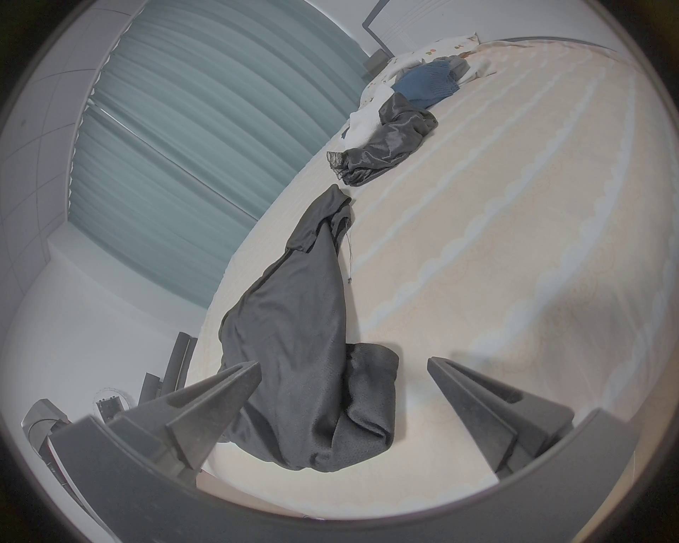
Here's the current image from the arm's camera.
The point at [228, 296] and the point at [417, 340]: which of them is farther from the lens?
the point at [228, 296]
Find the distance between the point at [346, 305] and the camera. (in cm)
19.9 centimetres
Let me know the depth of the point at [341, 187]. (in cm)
39.5 centimetres
